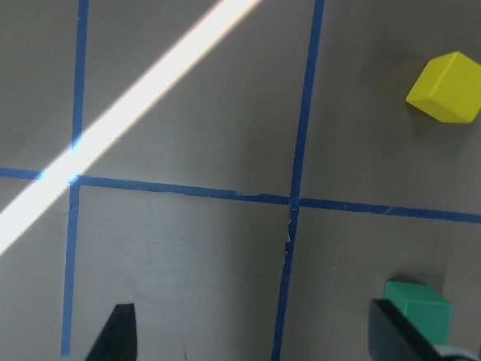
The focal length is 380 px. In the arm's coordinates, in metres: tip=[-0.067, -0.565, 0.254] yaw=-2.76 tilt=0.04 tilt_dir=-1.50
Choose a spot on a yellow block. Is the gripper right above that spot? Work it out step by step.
Yellow block: at (445, 92)
Going straight down, the gripper lands at: (230, 206)
Error right in the image ≈ 0.202 m
Error up in the image ≈ 0.112 m
Image right, in the arm's axes = (cos(yaw), sin(yaw)) = (cos(-2.76), sin(-2.76)) = (-0.928, -0.372)
Image up, in the arm's axes = (-sin(yaw), cos(yaw)) = (0.372, -0.928)
Move = error right · image right + error up · image up = 0.202 · (-0.928, -0.372) + 0.112 · (0.372, -0.928) = (-0.146, -0.179) m
New position = tip + move = (-0.067, -0.565) + (-0.146, -0.179) = (-0.213, -0.744) m
Distance to move = √((-0.146)² + (-0.179)²) = 0.231 m
Lined up (within 0.02 m)? 0.231 ≥ 0.02, so no
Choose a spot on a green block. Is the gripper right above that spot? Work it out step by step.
Green block: at (417, 301)
Going straight down, the gripper lands at: (230, 206)
Error right in the image ≈ 0.185 m
Error up in the image ≈ -0.094 m
Image right, in the arm's axes = (cos(yaw), sin(yaw)) = (cos(-2.76), sin(-2.76)) = (-0.928, -0.372)
Image up, in the arm's axes = (-sin(yaw), cos(yaw)) = (0.372, -0.928)
Move = error right · image right + error up · image up = 0.185 · (-0.928, -0.372) + (-0.094) · (0.372, -0.928) = (-0.207, 0.018) m
New position = tip + move = (-0.067, -0.565) + (-0.207, 0.018) = (-0.274, -0.547) m
Distance to move = √((-0.207)² + 0.018²) = 0.208 m
Lined up (within 0.02 m)? 0.208 ≥ 0.02, so no
